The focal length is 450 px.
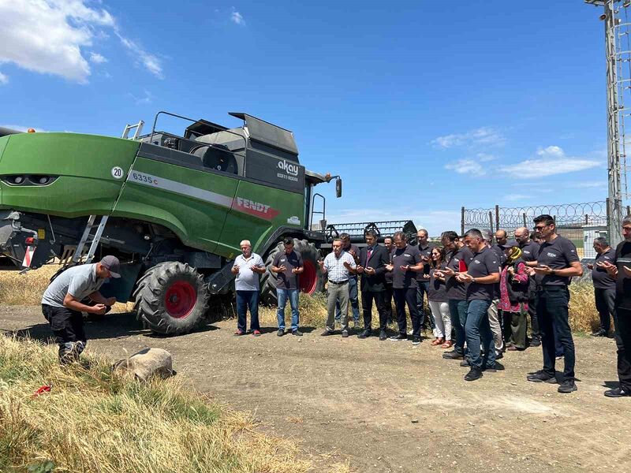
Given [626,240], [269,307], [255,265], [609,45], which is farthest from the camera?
[609,45]

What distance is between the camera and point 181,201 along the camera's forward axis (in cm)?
786

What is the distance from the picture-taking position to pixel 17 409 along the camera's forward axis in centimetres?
327

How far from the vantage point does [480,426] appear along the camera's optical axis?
12.6ft

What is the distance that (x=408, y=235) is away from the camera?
39.5 ft

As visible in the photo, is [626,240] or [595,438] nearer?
[595,438]

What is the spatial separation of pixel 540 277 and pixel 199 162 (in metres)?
5.87

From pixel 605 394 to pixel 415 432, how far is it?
2.37 meters

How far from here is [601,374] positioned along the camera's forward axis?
5.60m

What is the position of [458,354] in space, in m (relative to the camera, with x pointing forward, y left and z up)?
(6.34, -2.03, -1.67)

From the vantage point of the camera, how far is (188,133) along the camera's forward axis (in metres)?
10.1

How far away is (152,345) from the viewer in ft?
23.2

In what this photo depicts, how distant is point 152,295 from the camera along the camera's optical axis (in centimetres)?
726

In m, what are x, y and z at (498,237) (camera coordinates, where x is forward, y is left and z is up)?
(7.66, -3.15, -0.02)

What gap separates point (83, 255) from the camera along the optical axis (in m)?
7.18

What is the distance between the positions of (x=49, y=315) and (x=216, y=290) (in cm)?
404

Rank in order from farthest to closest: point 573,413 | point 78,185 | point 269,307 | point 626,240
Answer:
point 269,307, point 78,185, point 626,240, point 573,413

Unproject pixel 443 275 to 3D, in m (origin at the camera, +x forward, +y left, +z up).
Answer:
(6.87, -1.97, -0.60)

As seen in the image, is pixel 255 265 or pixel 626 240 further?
pixel 255 265

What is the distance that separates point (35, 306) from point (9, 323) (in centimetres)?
276

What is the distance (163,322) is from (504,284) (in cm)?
556

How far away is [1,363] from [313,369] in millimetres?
3474

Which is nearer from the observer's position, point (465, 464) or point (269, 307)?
point (465, 464)
